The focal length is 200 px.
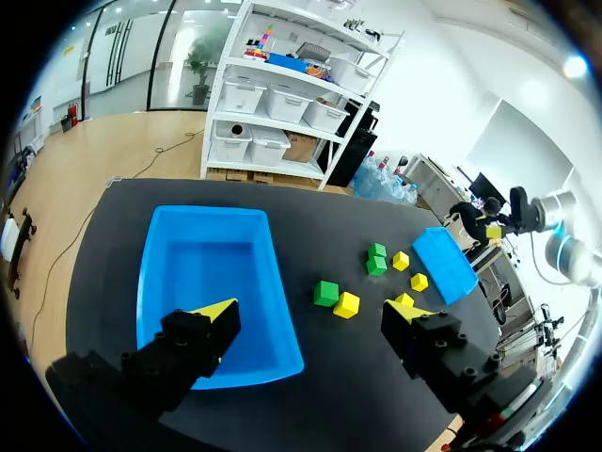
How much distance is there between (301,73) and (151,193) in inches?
49.38

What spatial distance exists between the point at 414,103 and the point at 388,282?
250.7 centimetres

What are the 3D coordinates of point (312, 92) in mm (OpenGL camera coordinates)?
(23, 1292, -1542)

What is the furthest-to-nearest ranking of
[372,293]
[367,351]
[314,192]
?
[314,192]
[372,293]
[367,351]

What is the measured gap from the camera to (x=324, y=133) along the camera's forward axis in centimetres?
143.8

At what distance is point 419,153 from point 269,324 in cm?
304.0

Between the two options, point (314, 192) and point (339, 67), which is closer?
point (314, 192)

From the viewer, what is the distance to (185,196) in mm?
332

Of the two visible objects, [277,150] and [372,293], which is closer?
[372,293]

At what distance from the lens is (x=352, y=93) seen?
1.210m

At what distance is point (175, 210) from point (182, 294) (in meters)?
0.116

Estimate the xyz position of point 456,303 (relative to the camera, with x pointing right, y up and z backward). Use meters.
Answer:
(0.446, -0.224, -0.452)

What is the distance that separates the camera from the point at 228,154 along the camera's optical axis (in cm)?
134.4

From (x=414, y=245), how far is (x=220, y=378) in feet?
1.847

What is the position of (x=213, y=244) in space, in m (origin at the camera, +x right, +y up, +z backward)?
(-0.156, -0.023, -0.295)

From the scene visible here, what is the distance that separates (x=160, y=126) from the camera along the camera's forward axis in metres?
1.590

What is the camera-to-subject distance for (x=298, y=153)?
5.525 feet

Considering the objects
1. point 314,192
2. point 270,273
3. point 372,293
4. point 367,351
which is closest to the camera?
point 270,273

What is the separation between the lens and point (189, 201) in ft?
1.083

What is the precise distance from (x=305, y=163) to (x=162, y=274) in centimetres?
172.5

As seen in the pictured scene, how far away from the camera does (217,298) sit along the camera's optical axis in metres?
0.242

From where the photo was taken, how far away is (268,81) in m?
1.355

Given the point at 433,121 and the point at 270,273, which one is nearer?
the point at 270,273
